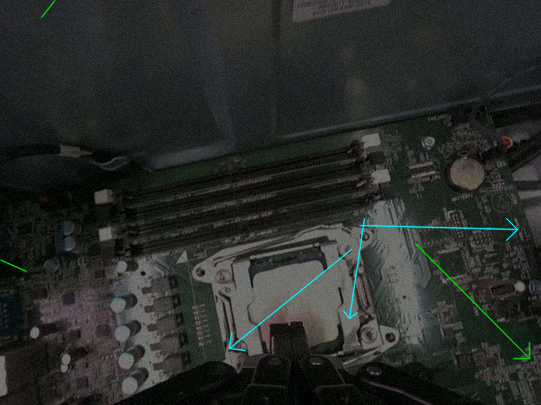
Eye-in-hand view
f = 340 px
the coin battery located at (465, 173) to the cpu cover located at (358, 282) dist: 89 mm.
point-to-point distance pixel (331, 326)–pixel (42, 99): 161 mm.
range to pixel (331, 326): 175 mm.
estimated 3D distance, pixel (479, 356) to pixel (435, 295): 39 mm.
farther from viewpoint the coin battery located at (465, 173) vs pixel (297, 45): The coin battery located at (465, 173).
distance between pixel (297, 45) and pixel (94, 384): 193 mm.
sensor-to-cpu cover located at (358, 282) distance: 181 mm.
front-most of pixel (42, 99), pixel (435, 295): Pixel (42, 99).
